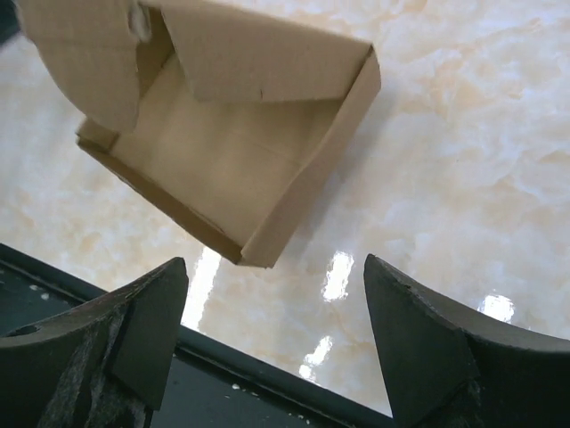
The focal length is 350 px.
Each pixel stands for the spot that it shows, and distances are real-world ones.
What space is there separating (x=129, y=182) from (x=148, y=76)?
0.108 m

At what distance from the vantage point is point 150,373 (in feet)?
0.344

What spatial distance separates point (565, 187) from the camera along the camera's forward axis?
0.202 metres

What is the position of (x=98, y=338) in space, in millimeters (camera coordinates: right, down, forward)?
(-40, 26, 75)

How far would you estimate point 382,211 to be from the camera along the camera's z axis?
22.9cm

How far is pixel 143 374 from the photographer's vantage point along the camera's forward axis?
100mm

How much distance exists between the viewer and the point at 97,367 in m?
0.075

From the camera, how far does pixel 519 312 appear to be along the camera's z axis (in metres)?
0.195

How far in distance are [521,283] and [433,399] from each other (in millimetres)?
152

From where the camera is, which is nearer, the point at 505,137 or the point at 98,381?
the point at 98,381

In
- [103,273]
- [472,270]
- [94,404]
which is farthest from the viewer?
[103,273]

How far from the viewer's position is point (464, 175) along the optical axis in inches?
8.63

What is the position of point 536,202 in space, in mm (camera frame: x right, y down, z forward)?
(149, -8, 204)

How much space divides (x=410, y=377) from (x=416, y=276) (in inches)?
4.94

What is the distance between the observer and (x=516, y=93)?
0.221 meters

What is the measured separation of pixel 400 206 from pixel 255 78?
0.440ft

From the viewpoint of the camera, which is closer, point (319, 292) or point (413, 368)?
point (413, 368)

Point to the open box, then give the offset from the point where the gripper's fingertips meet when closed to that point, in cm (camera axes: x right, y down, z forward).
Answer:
(232, 152), offset (-3.5, -6.7, 10.4)
